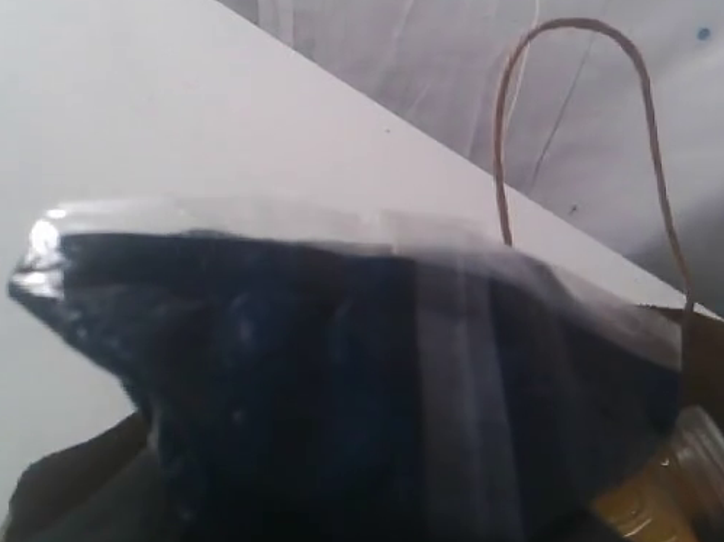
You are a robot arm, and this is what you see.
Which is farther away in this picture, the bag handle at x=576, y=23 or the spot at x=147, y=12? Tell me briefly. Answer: The spot at x=147, y=12 is further away.
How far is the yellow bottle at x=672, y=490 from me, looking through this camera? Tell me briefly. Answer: Maybe 9.5 inches.
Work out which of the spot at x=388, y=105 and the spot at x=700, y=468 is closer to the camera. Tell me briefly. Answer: The closer one is the spot at x=700, y=468.
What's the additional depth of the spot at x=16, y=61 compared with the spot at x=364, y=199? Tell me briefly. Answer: The spot at x=16, y=61 is farther by 3.8 inches.
